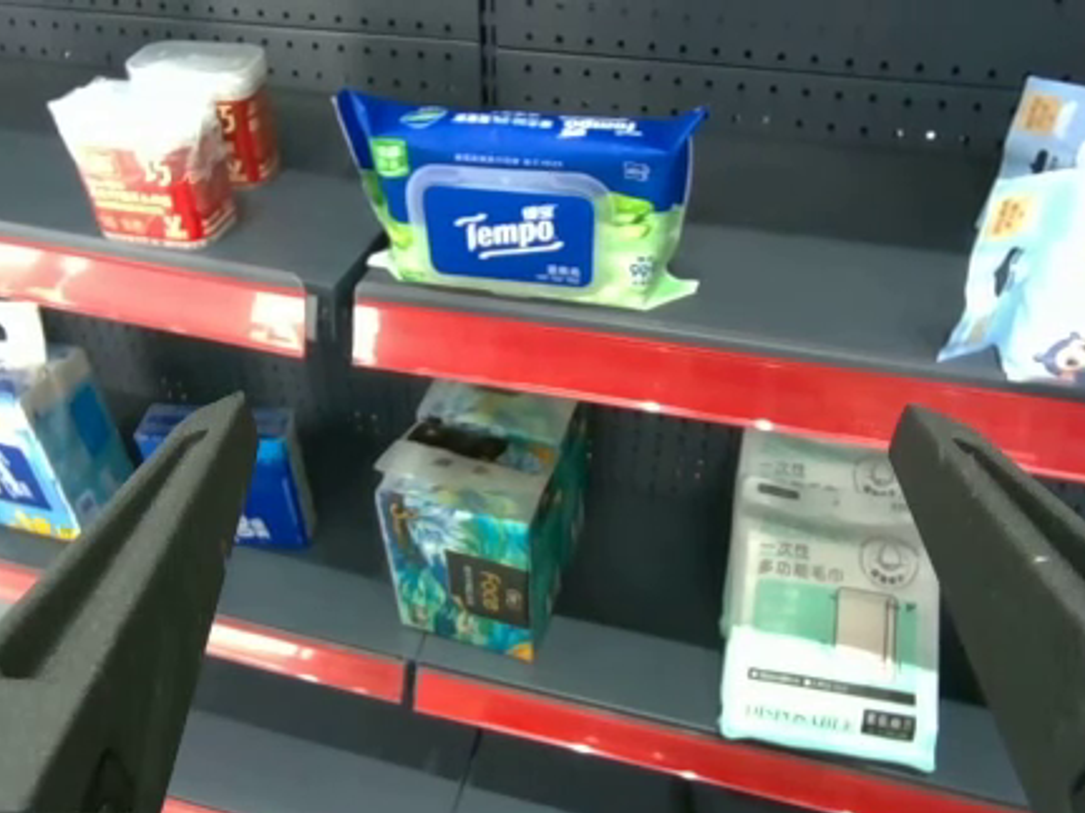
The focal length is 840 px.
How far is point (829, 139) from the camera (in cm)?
64.0
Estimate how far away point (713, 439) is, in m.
0.867
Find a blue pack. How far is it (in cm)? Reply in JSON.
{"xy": [527, 200], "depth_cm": 43.7}
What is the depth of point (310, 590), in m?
0.799
